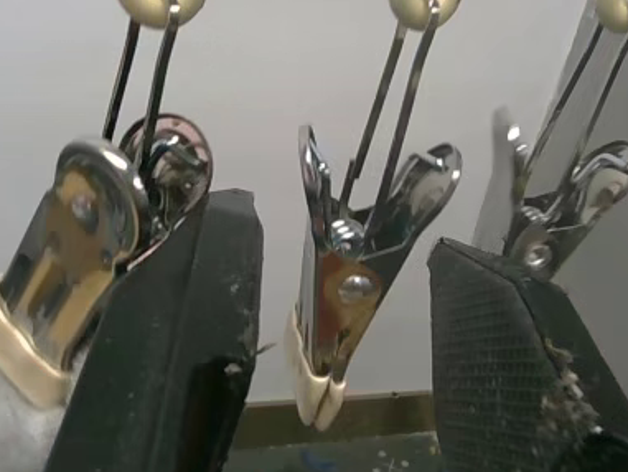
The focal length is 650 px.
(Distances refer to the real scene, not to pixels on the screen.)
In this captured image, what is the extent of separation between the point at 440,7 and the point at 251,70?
497mm

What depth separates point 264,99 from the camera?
2.061ft

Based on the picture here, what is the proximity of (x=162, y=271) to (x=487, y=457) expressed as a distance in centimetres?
4.3

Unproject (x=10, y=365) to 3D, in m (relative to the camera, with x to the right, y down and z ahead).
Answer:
(-0.057, 0.024, 0.120)

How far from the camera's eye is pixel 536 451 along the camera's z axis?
6.8cm

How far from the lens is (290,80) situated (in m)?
0.628

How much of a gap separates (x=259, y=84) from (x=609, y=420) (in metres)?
0.587

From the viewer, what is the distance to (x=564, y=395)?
66 mm

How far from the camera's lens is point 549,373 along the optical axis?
0.225 feet

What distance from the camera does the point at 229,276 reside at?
0.074 m

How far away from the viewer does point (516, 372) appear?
0.241ft

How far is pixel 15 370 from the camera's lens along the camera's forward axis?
12.0 centimetres

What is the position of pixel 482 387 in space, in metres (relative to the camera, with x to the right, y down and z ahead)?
(0.020, 0.018, 0.080)

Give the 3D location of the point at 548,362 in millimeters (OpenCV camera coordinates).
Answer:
(25, 13, 69)

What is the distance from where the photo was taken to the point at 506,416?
2.91 inches

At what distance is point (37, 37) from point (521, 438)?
0.574 meters

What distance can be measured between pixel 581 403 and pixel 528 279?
0.019 m
